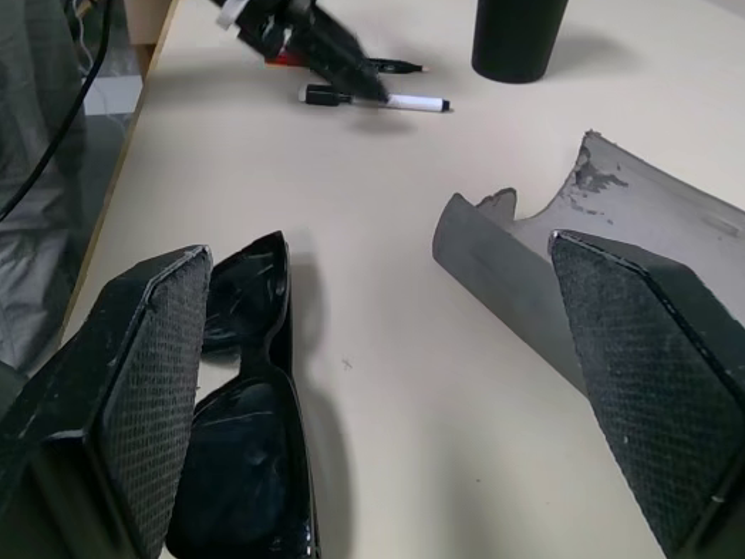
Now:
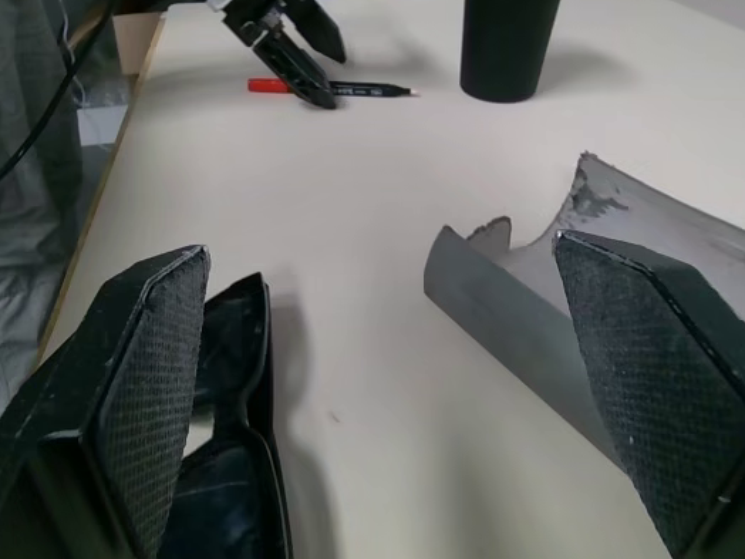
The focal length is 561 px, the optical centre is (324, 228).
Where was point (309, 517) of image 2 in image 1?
[324, 448]
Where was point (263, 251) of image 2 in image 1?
[281, 213]
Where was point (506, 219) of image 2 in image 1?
[512, 191]
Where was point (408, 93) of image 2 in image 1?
[420, 70]
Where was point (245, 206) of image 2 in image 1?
[262, 172]
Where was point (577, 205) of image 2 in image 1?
[580, 180]
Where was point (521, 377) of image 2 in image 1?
[521, 334]
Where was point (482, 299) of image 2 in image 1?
[488, 261]
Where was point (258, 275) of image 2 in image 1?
[278, 233]
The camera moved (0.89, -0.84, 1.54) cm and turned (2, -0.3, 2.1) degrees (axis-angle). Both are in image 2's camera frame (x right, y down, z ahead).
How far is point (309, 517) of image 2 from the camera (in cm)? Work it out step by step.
Match in image 1: (324, 448)
Lens distortion: small
Corrected for the turn = (324, 448) rotated by (-2, 0.3, -2.1) degrees = (335, 471)
Parallax in y = 471 - 517 = -46 px
Pixels from centre = 471 - 228 = 243 px
Depth = (focal length × move down - pixels from centre × move ahead) / parallax = (561 × (-0.84) - 243 × 1.54) / (-46) = (-471.24 - 374.22) / (-46) = -845.46 / (-46) = 18.4 cm
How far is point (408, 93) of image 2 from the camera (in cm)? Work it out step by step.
Match in image 1: (420, 70)
Lens distortion: small
Corrected for the turn = (420, 70) rotated by (-2, 0.3, -2.1) degrees = (417, 87)
Parallax in x = 417 - 408 = 9 px, too small to triangulate
Depth ≈ 43.1 cm
